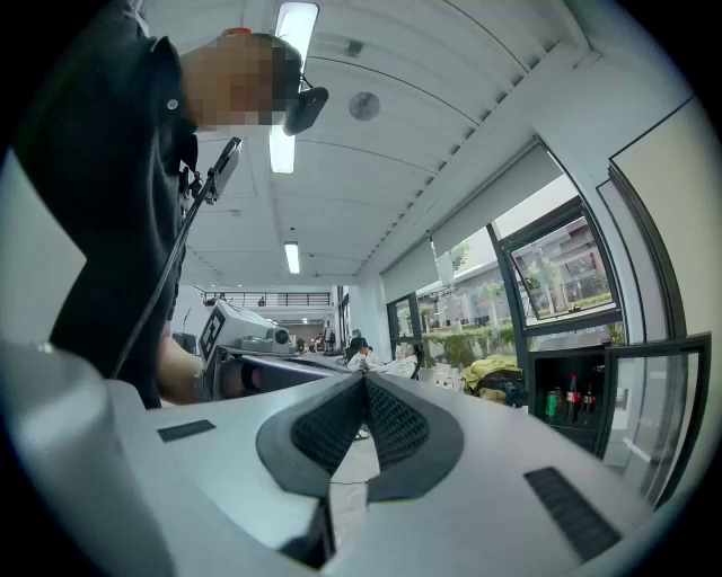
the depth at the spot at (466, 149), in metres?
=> 1.3 meters.
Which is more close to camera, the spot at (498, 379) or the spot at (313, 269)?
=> The spot at (498, 379).
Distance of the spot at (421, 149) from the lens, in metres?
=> 1.4 meters.
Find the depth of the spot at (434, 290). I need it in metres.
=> 2.4 meters.
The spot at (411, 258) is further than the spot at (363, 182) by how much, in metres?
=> 1.0 meters.
